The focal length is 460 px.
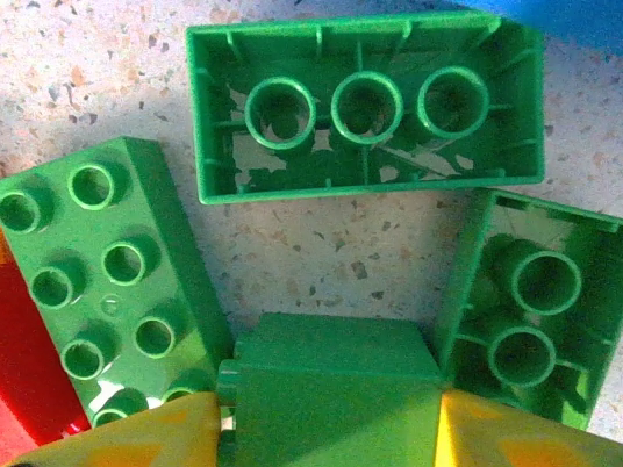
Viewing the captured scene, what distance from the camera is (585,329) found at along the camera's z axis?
9.5cm

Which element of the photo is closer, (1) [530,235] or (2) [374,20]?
(2) [374,20]

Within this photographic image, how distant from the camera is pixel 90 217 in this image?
0.299 feet

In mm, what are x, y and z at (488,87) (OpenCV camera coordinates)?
(38, -31, 98)

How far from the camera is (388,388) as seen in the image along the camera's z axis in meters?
0.083

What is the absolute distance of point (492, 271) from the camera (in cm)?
10.1

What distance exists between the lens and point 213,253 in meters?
0.112

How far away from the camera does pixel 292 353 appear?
0.295ft

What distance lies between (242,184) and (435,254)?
5.0cm

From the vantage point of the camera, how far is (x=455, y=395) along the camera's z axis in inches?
3.30

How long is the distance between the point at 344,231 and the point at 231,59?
4.6cm

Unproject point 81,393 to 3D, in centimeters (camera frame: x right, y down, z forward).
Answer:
(-5.0, 3.5, 9.7)

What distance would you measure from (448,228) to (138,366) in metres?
0.077

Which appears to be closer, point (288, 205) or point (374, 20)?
point (374, 20)

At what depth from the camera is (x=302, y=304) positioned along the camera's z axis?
11.4 centimetres

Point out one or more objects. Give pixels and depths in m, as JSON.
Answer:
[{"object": "green lego", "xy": [334, 387], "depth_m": 0.083}, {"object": "blue tray", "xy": [595, 9], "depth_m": 0.073}]

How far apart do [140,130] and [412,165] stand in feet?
0.212
